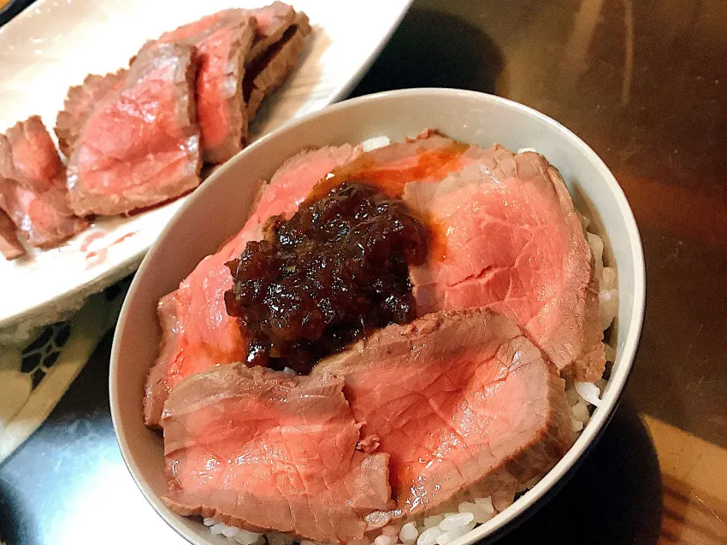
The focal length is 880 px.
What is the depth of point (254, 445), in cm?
21.9
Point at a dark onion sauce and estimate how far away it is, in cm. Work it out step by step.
Location: (326, 276)
Opposite edges: (245, 336), (411, 214)
Span in the image = sqrt((411 - 245)**2 + (336 - 214)**2) = 206 px
True span ~ 5.3 cm
Depth = focal length * true span / span in the image = 880 * 5.3 / 206 = 22.6 cm
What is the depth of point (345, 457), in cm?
21.0
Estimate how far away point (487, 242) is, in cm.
22.5
